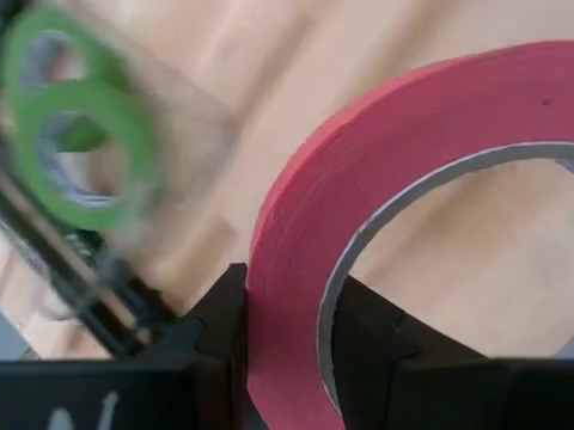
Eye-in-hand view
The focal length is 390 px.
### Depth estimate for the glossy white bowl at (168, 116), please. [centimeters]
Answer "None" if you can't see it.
None

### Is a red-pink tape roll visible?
yes

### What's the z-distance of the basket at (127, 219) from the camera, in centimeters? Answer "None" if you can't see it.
None

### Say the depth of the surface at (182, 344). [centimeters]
6.1

